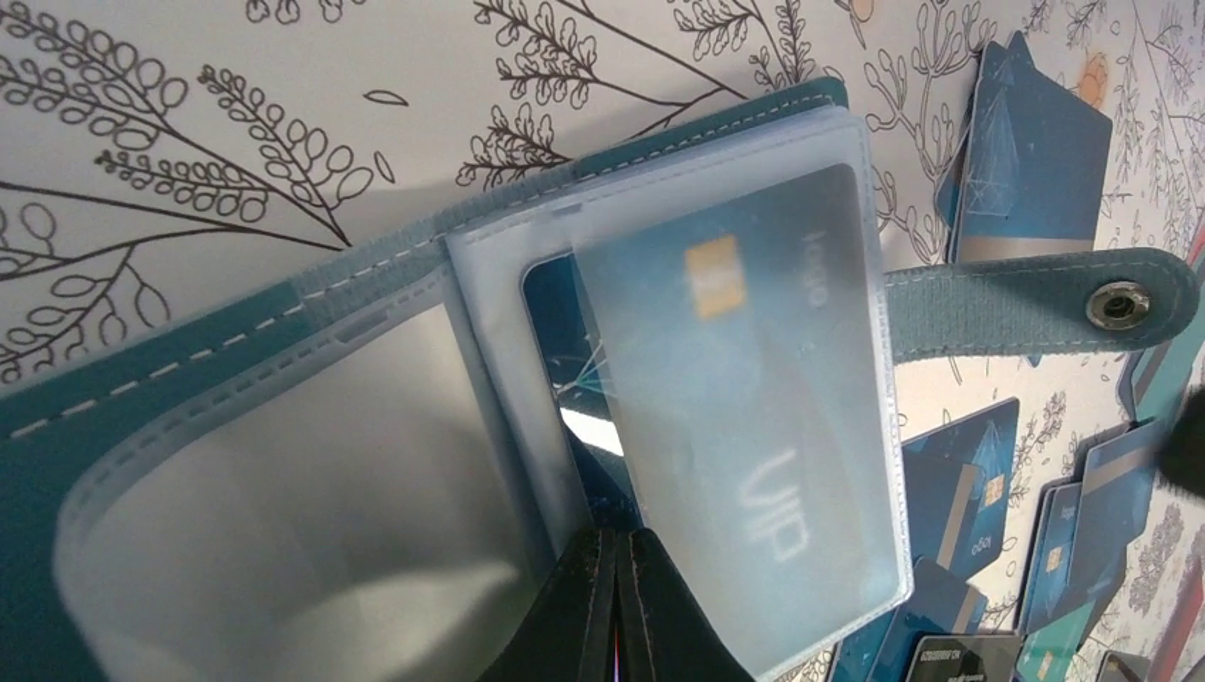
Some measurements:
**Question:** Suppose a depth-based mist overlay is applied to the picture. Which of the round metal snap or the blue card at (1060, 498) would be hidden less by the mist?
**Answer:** The round metal snap

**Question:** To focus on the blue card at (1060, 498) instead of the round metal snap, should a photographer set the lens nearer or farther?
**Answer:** Farther

